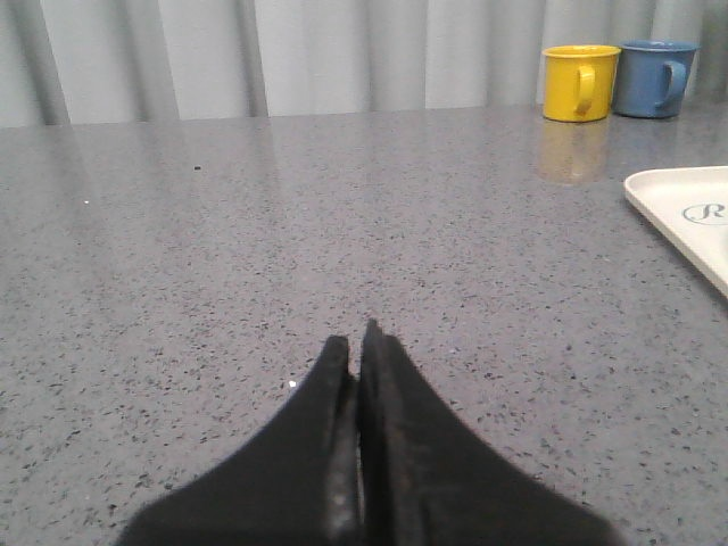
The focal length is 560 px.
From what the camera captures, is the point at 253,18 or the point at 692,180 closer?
the point at 692,180

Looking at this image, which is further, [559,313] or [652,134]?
[652,134]

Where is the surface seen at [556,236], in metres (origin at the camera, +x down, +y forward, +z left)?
(-0.007, 0.346, -0.119)

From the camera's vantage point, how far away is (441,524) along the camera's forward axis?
5.7 cm

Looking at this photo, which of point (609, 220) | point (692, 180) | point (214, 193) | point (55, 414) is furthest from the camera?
point (214, 193)

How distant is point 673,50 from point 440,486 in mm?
602

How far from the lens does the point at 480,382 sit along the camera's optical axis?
0.227 metres

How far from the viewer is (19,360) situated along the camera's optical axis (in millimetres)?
264

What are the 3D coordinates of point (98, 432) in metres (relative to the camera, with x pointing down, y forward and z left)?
(0.071, 0.216, 0.103)

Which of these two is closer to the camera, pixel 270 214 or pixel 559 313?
pixel 559 313

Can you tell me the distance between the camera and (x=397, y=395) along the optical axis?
0.090 m

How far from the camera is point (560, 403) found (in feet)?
0.702

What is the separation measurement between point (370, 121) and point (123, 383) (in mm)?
486

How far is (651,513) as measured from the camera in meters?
0.169

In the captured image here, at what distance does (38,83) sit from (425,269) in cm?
64.6

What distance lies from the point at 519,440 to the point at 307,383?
12.8 centimetres

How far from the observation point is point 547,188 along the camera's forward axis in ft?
1.386

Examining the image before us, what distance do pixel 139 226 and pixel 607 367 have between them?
32.1 cm

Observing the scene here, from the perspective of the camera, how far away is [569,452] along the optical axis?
0.192 metres

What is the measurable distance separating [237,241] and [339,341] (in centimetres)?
26.7

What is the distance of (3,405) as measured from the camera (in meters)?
0.235

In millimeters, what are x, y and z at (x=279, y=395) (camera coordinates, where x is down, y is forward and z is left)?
(60, 229, 35)

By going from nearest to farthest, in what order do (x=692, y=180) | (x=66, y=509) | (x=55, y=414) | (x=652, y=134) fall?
(x=66, y=509)
(x=55, y=414)
(x=692, y=180)
(x=652, y=134)
